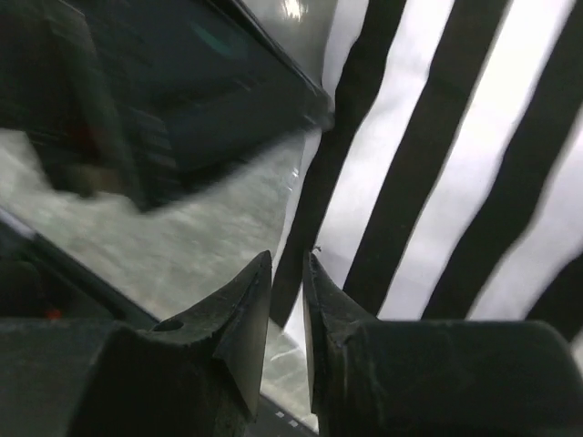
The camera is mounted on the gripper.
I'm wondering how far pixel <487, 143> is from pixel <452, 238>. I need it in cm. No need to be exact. Close to 4 cm.
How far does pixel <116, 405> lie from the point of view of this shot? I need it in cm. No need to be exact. Estimated at 3 cm.
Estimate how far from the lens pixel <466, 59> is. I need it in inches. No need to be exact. Maybe 6 in.
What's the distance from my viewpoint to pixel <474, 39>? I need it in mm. I'd estimate 140 mm.
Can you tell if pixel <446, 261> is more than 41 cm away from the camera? no
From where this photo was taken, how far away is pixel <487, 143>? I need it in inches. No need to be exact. Its depth is about 6 in.
